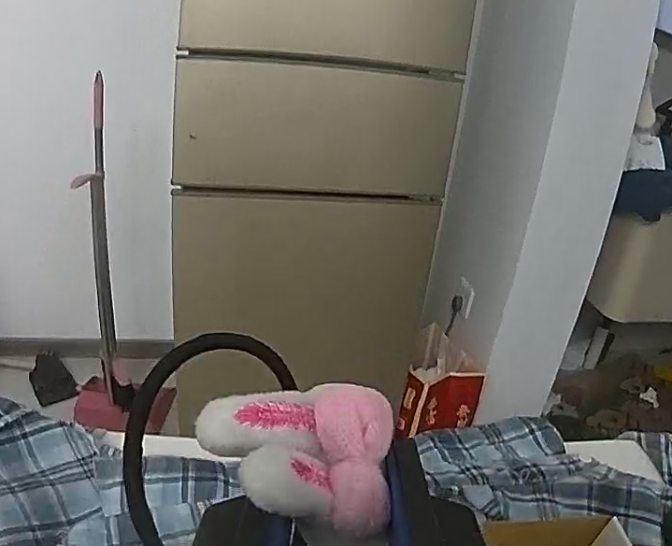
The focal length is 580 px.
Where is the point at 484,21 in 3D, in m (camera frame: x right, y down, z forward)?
(0.408, -0.702, 1.449)

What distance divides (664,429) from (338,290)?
4.312 feet

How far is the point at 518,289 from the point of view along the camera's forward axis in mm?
1341

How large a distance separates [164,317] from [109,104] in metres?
0.646

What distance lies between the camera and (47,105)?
1.322 meters

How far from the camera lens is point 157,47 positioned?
4.339ft

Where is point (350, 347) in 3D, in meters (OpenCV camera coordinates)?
(0.030, 0.158, 1.217)

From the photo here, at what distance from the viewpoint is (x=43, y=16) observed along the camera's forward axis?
1220mm

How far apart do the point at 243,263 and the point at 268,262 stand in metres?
0.048

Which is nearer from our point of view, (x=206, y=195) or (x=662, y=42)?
(x=206, y=195)

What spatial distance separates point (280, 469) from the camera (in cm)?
9.4

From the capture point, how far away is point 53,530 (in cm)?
30.4

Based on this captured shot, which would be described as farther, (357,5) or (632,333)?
(632,333)

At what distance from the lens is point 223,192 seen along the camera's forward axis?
1.023 metres

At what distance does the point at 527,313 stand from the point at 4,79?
1.485 meters

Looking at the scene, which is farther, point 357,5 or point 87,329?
point 87,329

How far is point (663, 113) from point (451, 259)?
0.877m

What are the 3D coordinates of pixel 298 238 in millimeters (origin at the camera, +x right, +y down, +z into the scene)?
(-71, -65, 1089)

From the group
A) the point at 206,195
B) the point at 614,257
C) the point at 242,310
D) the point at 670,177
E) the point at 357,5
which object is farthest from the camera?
the point at 614,257

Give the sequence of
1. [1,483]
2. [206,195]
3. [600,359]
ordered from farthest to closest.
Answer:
[600,359]
[206,195]
[1,483]

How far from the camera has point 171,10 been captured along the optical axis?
50.79 inches

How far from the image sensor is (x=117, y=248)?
153.2 cm

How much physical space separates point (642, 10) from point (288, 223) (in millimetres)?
933
